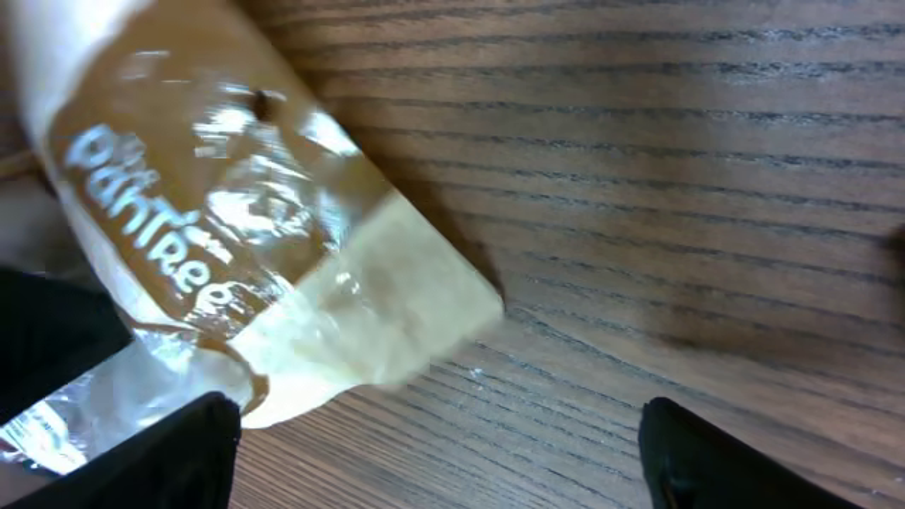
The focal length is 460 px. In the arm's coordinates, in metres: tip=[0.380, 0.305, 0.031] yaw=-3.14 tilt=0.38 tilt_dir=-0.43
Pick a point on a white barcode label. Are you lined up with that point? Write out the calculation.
White barcode label: at (36, 431)
Where the gripper would land: (493, 345)
Gap right in the picture ≈ -0.170 m
Gap up in the picture ≈ -0.054 m
Picture right, in the arm's axes = (cos(yaw), sin(yaw)) = (cos(-3.14), sin(-3.14)) = (-1.000, -0.002)
Picture up, in the arm's axes = (-sin(yaw), cos(yaw)) = (0.002, -1.000)
Move = gap right * picture right + gap up * picture up = -0.170 * (-1.000, -0.002) + (-0.054) * (0.002, -1.000) = (0.170, 0.054) m
Goal = tip + move = (0.380, 0.305) + (0.170, 0.054) = (0.550, 0.359) m
Length of the move = sqrt(0.170^2 + 0.054^2) = 0.178 m
Lined up (within 0.02 m)? 0.178 >= 0.02, so no
